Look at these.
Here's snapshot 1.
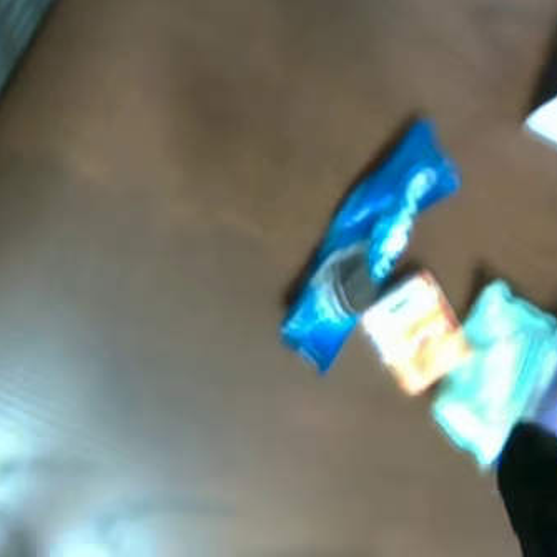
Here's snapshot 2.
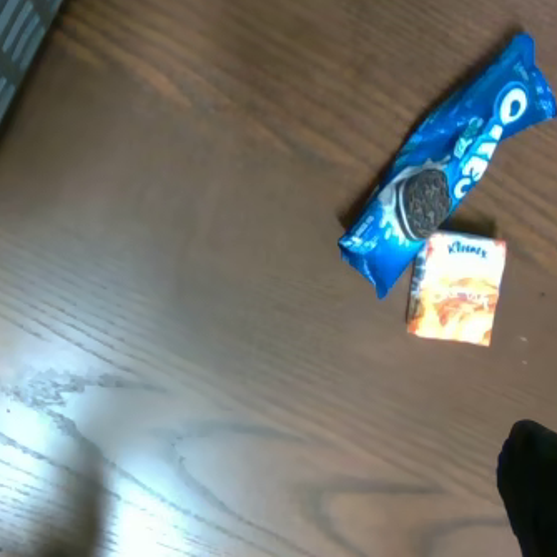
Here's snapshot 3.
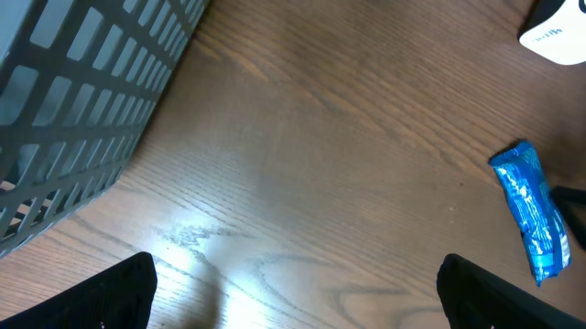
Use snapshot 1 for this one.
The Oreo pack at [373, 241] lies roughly 29.9 cm from the fingertips.
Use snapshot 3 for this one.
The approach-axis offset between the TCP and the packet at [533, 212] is 25.4 cm.
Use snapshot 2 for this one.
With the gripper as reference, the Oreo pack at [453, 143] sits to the right.
